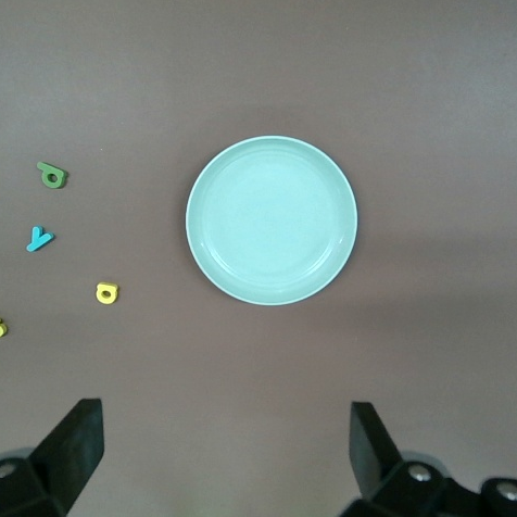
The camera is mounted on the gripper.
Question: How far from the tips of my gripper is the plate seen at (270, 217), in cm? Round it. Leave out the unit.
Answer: 36

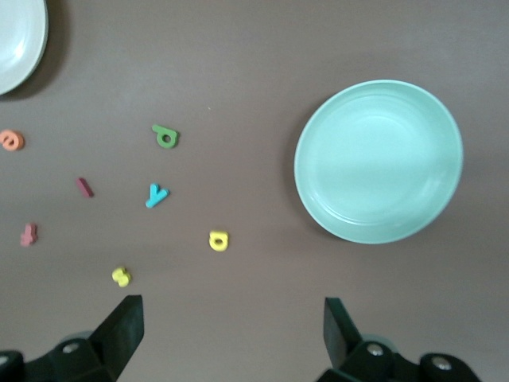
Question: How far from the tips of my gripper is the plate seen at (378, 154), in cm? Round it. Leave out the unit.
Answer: 30

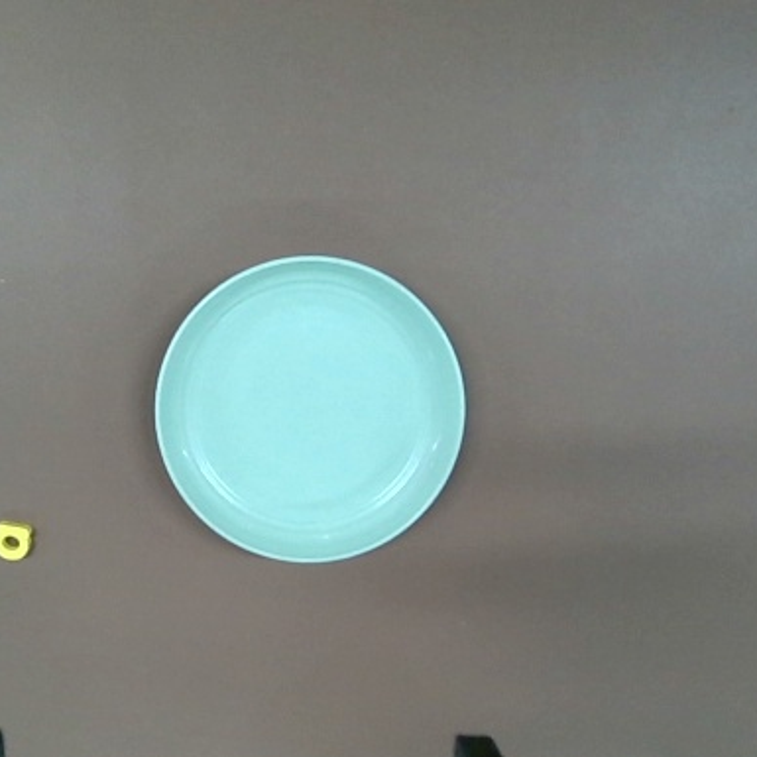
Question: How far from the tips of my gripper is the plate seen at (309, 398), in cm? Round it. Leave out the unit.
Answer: 36

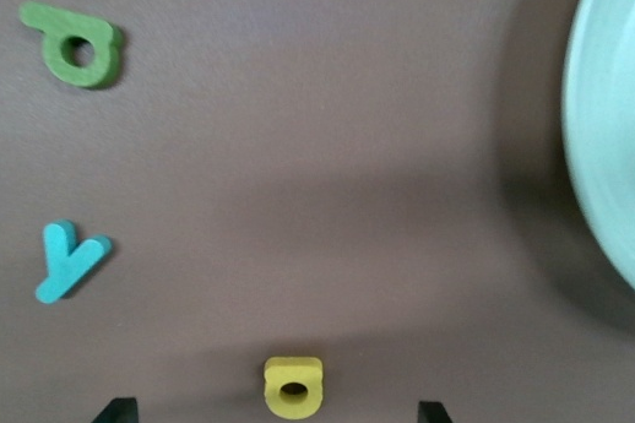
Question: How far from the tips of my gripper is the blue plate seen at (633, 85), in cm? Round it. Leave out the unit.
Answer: 17

